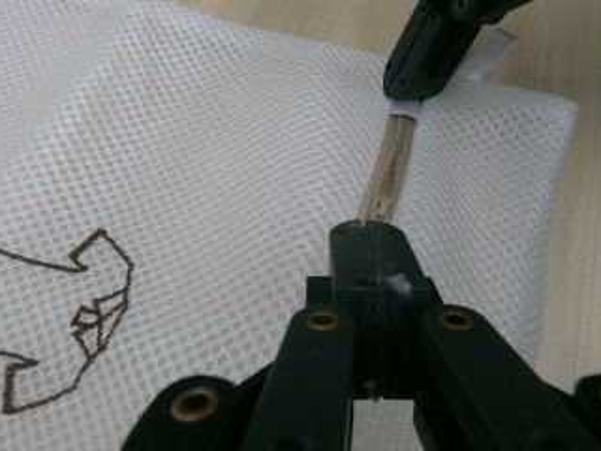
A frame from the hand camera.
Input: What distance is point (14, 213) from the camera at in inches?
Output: approximately 6.4 inches
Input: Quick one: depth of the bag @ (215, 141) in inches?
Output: approximately 7.1 inches
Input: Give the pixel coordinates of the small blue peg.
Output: small blue peg not found
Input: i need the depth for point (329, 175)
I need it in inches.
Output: approximately 6.8 inches
